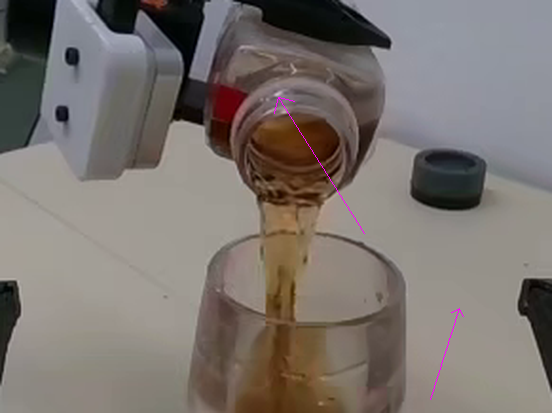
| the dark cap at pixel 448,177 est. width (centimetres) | 5.9 |
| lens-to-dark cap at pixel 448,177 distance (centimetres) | 62.9 |
